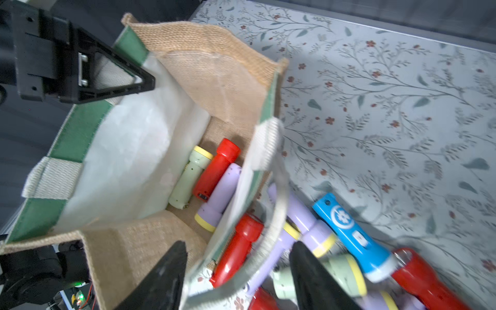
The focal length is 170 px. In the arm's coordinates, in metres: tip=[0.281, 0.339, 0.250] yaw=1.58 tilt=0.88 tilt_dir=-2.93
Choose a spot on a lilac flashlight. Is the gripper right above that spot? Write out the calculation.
Lilac flashlight: at (210, 211)
Spot straight below the gripper: (272, 236)
Offset right in the picture ≈ -0.107 m
Offset up in the picture ≈ 0.038 m
Picture right, in the arm's axes = (cos(yaw), sin(yaw)) = (cos(1.58), sin(1.58)) = (-0.009, 1.000)
Picture up, in the arm's axes = (-sin(yaw), cos(yaw)) = (-1.000, -0.009)
Move = offset right × picture right + offset up × picture up = -0.107 × (-0.009, 1.000) + 0.038 × (-1.000, -0.009) = (-0.037, -0.107) m
New position = tip + move = (0.281, 0.339) + (-0.037, -0.107) = (0.244, 0.232) m
Distance to move = √((-0.037)² + (-0.107)²) = 0.113 m
Lined up (within 0.02 m)? 0.113 ≥ 0.02, so no
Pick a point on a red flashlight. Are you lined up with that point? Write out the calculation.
Red flashlight: at (416, 276)
Spot straight below the gripper: (272, 236)
Offset right in the picture ≈ 0.178 m
Offset up in the picture ≈ -0.037 m
Picture right, in the arm's axes = (cos(yaw), sin(yaw)) = (cos(1.58), sin(1.58)) = (-0.009, 1.000)
Picture up, in the arm's axes = (-sin(yaw), cos(yaw)) = (-1.000, -0.009)
Move = offset right × picture right + offset up × picture up = 0.178 × (-0.009, 1.000) + (-0.037) × (-1.000, -0.009) = (0.035, 0.178) m
New position = tip + move = (0.281, 0.339) + (0.035, 0.178) = (0.316, 0.517) m
Distance to move = √(0.035² + 0.178²) = 0.181 m
Lined up (within 0.02 m)? 0.181 ≥ 0.02, so no
